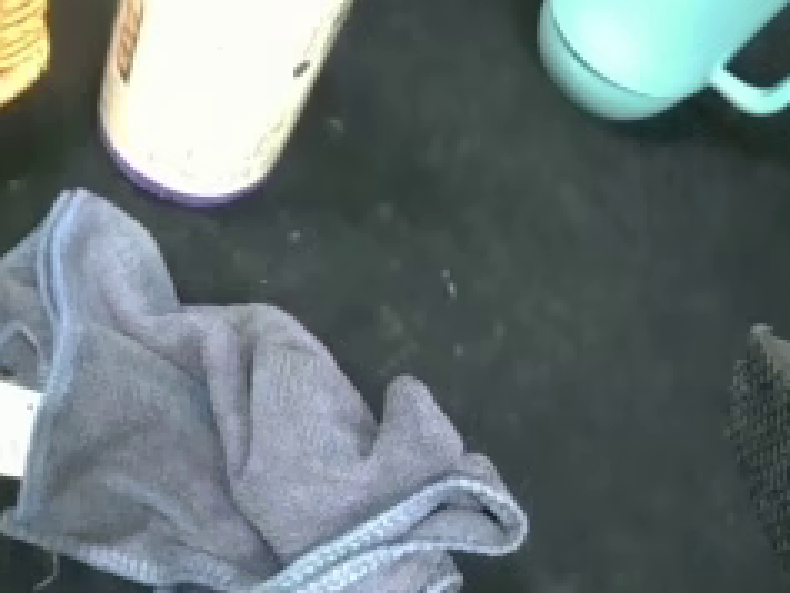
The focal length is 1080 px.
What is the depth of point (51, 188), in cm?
35.0
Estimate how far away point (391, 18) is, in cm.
41.4
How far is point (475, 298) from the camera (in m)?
0.373
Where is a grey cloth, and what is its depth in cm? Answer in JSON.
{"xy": [225, 488], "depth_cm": 28.3}
